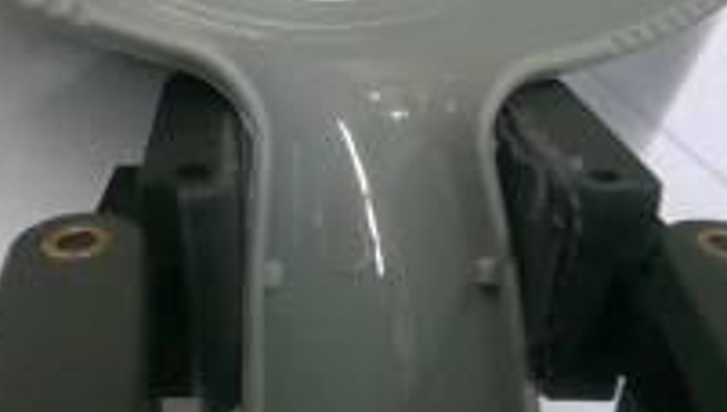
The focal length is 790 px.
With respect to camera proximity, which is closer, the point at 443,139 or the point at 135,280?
the point at 135,280

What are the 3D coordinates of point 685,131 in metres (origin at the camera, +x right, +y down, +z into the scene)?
(0.054, -0.013, 0.137)

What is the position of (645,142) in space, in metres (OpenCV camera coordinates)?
(0.047, -0.011, 0.135)

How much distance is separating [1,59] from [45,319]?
58 mm

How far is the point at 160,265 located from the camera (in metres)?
0.08

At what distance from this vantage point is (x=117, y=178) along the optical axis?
0.299ft

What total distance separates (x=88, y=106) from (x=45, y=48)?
11mm

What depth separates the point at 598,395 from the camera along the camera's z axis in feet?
0.30

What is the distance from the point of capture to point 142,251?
75 millimetres

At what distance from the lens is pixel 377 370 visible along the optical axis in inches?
3.37

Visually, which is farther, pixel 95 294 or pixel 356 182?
pixel 356 182

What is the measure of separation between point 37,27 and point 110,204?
38mm

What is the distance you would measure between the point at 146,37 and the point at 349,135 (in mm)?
27

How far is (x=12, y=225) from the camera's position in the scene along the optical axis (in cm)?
10.4

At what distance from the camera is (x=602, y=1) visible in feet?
0.38

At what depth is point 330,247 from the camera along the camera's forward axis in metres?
0.09

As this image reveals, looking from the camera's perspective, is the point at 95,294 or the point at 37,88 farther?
the point at 37,88

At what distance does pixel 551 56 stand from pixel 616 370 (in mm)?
39

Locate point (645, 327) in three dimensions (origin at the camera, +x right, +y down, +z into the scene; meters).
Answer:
(0.028, 0.012, 0.081)

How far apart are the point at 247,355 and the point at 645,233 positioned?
4.3 cm

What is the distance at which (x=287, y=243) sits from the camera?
0.09m
